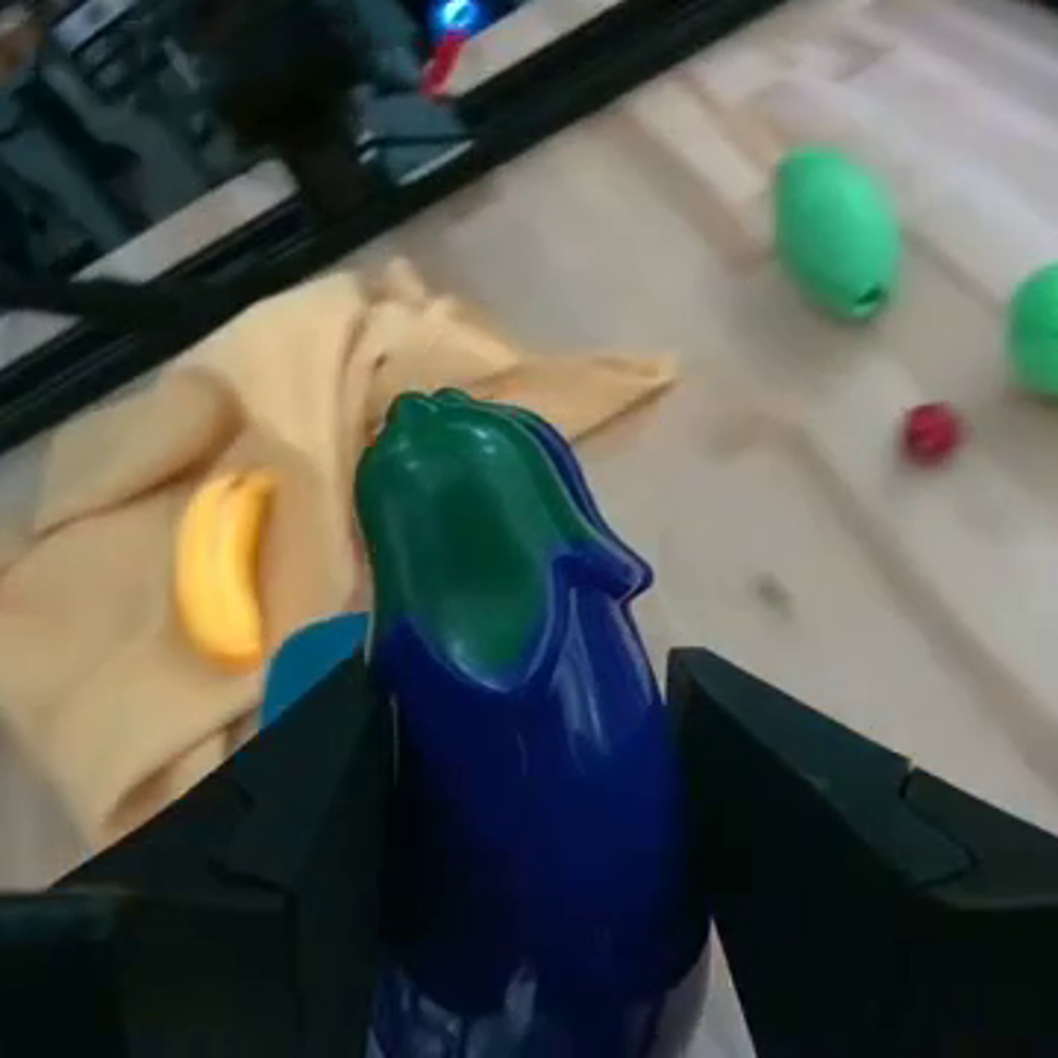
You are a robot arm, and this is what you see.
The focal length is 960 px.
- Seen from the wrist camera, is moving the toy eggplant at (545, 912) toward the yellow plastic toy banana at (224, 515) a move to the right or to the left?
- Left.
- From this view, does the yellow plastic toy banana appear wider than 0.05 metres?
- No.
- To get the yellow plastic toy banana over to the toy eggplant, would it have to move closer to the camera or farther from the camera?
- Closer.
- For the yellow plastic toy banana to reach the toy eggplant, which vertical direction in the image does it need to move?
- Down.
